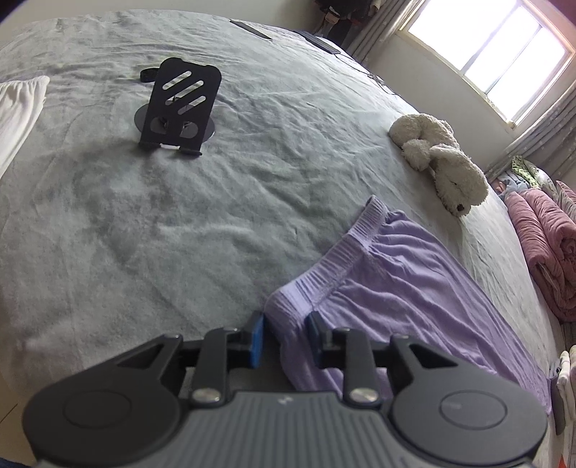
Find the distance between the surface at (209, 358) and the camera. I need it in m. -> 0.077 metres.
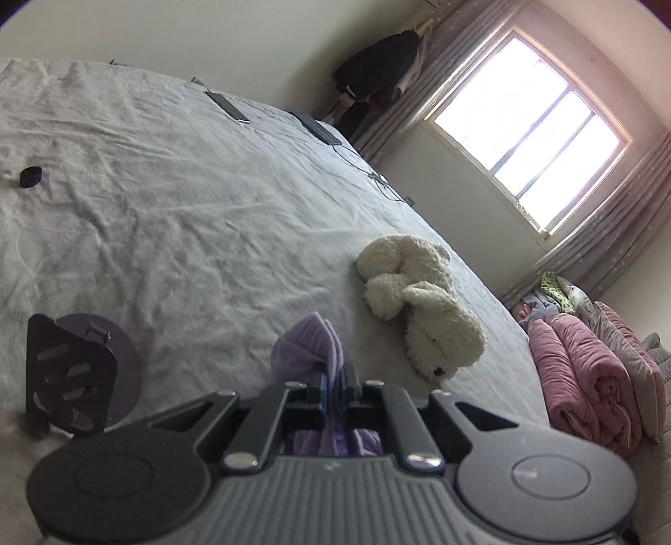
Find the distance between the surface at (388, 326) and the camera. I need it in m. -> 0.465 metres.
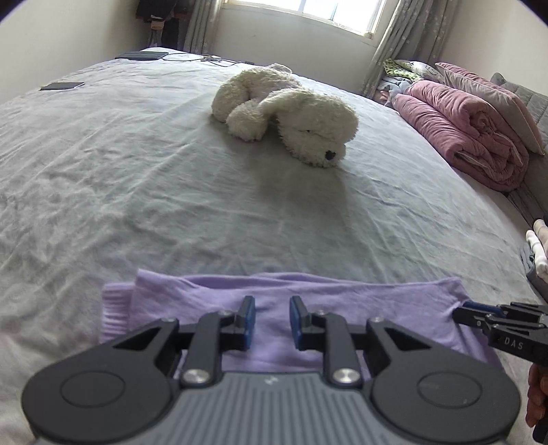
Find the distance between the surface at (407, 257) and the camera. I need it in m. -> 0.278 metres.
